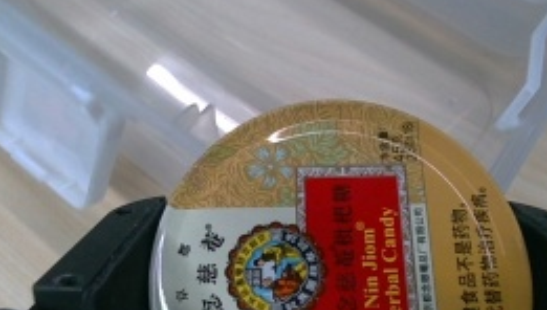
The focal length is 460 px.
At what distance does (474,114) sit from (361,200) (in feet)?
0.76

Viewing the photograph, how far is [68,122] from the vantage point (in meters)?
0.19

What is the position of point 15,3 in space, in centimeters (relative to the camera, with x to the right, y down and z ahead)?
(-16.9, -9.9, 31.1)

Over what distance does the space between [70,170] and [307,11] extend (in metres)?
0.19

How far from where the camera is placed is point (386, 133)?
3.35 inches

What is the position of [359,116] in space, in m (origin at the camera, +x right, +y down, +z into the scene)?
(0.016, -0.007, 0.087)

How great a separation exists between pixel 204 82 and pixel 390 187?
0.22 metres

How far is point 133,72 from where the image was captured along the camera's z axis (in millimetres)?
288

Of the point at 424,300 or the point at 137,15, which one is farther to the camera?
the point at 137,15

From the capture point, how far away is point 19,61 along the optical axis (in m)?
0.17

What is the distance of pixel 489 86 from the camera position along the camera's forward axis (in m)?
0.29

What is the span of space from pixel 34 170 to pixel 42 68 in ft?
0.17

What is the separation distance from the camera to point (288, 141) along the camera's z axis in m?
0.09

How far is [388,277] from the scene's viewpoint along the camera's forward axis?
2.97 inches

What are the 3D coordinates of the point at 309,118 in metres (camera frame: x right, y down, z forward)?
(0.007, -0.007, 0.086)

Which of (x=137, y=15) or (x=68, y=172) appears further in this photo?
(x=137, y=15)

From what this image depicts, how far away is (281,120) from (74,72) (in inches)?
4.22

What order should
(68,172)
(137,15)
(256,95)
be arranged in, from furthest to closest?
1. (137,15)
2. (256,95)
3. (68,172)

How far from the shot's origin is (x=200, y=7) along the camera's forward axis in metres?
0.31

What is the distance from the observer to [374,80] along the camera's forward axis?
0.29m

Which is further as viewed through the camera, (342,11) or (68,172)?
(342,11)

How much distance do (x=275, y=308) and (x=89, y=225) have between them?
194 millimetres

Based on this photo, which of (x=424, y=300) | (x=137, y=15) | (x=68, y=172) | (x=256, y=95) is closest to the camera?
(x=424, y=300)
